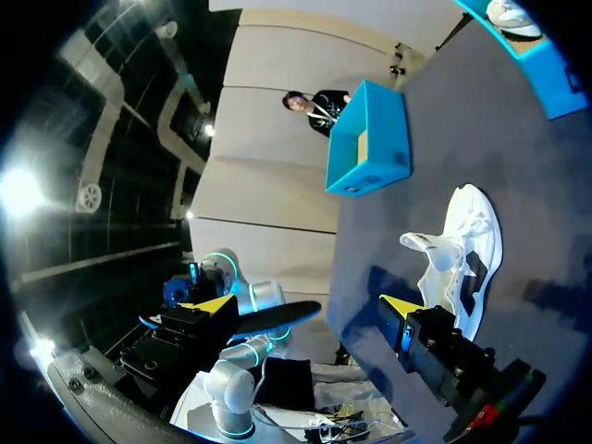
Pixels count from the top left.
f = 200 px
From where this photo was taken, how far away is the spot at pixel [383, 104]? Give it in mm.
457
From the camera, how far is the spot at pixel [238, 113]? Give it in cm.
167
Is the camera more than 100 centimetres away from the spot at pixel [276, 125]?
yes
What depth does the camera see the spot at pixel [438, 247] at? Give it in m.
0.20
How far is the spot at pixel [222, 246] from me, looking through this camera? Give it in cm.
172
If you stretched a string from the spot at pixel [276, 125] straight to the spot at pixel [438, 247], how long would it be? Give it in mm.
1949
